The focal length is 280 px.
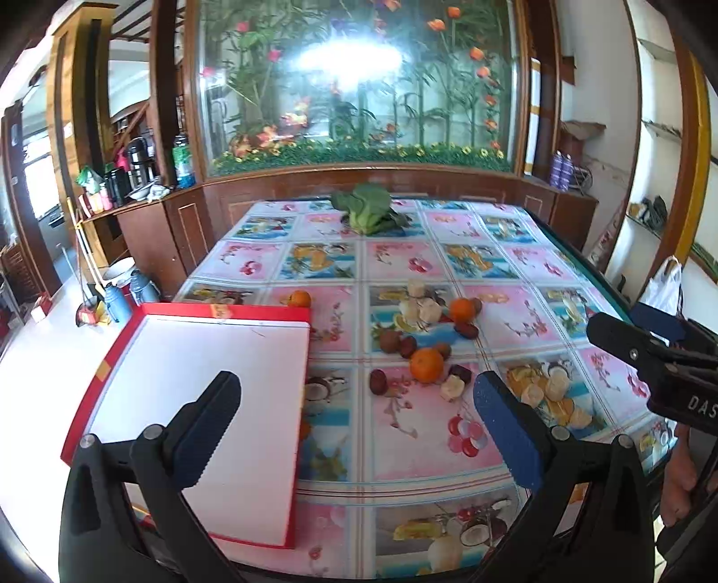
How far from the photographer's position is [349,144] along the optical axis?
125.2 centimetres

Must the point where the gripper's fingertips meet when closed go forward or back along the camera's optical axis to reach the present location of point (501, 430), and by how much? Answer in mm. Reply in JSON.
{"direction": "back", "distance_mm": 53}

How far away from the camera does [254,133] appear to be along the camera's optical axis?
116.0 cm

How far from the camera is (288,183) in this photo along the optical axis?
125.9 centimetres

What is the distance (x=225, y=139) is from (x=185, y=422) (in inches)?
60.77

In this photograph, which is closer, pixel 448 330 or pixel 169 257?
pixel 448 330

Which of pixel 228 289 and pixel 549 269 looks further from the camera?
pixel 549 269

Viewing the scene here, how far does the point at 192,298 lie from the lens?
1.206 ft

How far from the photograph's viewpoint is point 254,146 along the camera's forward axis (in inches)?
47.09

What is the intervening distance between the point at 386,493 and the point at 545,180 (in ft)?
5.80

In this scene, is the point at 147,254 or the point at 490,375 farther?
the point at 147,254

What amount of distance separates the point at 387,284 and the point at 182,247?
1392 millimetres

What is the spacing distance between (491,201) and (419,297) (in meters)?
1.28

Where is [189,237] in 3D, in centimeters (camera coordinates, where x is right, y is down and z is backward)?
(-93.3, -32.8, -131.7)

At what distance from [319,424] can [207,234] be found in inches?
58.74

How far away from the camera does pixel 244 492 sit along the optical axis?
0.545 feet

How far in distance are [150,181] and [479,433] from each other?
176.9 centimetres

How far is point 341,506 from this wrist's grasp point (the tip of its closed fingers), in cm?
13.3

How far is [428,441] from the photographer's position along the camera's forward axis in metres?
0.21

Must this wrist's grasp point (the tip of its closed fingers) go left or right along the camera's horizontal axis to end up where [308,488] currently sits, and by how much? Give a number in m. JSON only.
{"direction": "left", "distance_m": 0.038}

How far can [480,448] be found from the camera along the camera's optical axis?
0.20 metres

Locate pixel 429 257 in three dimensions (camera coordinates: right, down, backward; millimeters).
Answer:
(128, -66, -466)

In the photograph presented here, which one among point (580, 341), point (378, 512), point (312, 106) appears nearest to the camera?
point (378, 512)

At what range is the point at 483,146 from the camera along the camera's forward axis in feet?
4.07

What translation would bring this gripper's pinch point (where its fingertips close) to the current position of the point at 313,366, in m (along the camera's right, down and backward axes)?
(-0.045, 0.041, -0.155)

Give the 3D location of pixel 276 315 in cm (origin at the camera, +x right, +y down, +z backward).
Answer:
(-9.6, 2.4, -32.2)

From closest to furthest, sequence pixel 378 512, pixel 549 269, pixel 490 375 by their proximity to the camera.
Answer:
pixel 490 375
pixel 378 512
pixel 549 269
